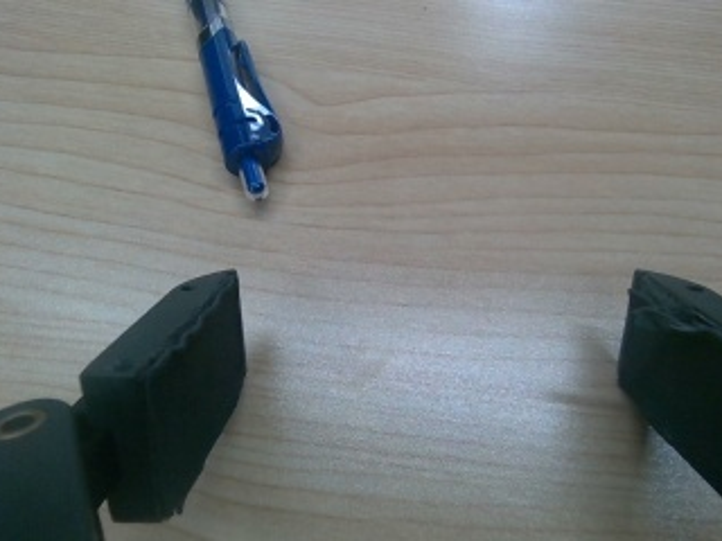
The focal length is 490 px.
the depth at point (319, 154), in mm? 133
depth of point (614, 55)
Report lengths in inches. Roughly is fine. 6
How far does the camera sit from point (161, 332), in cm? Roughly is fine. 7
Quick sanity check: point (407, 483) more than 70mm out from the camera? yep
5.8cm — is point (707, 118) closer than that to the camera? nope
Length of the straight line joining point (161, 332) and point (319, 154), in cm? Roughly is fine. 8
